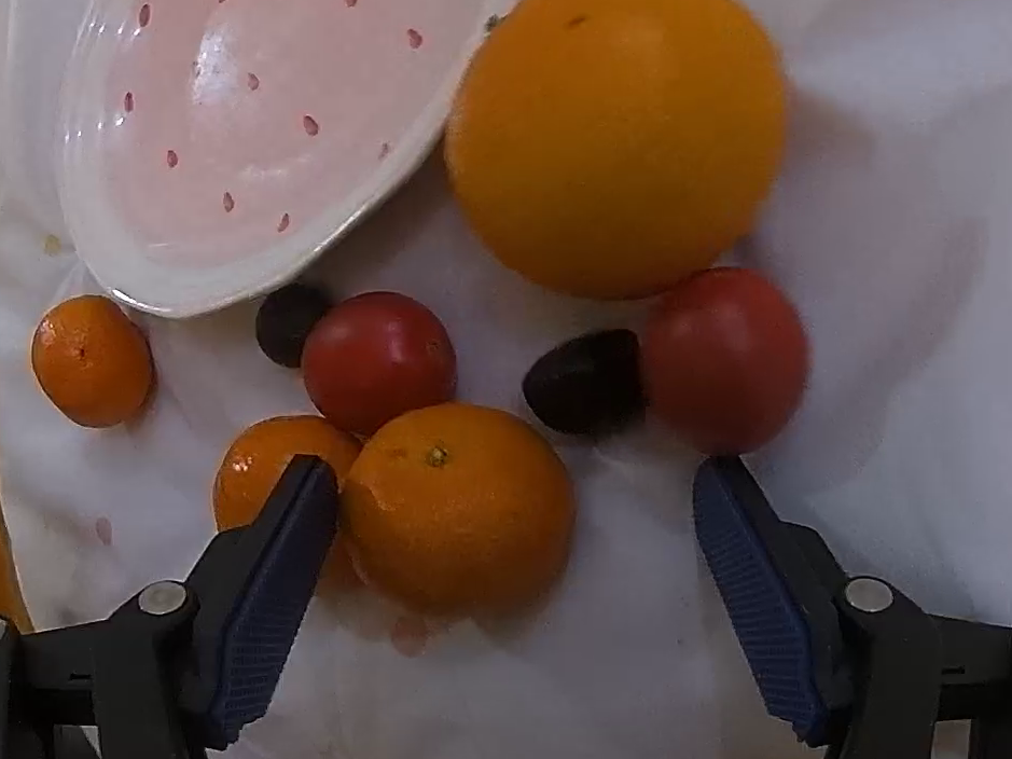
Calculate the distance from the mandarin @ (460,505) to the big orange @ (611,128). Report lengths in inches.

Around 2.6 inches.

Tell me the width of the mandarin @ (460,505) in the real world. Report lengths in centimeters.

Maybe 4.3 centimeters.

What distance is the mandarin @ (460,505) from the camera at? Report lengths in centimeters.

Approximately 10.8 centimeters.

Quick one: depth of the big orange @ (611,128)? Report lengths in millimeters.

Roughly 93 millimeters.

